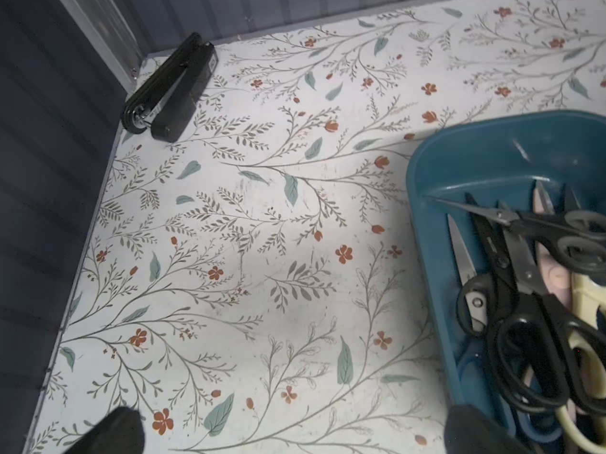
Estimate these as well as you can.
<question>Which has the larger depth value, the spot at pixel (266, 427) or the spot at pixel (437, 108)?
A: the spot at pixel (266, 427)
B: the spot at pixel (437, 108)</question>
<answer>B: the spot at pixel (437, 108)</answer>
<question>distance the spot at pixel (266, 427) and the spot at pixel (112, 223)
A: 273 mm
B: 47 mm
C: 152 mm
D: 84 mm</question>
<answer>A: 273 mm</answer>
<question>What depth does the camera see the spot at pixel (276, 290) at?
A: 300 mm
B: 142 mm
C: 206 mm
D: 435 mm</question>
<answer>A: 300 mm</answer>
<question>Depth of the spot at pixel (38, 106) minus depth of the spot at pixel (584, 324)?
A: 157 mm
B: 330 mm</question>
<answer>A: 157 mm</answer>
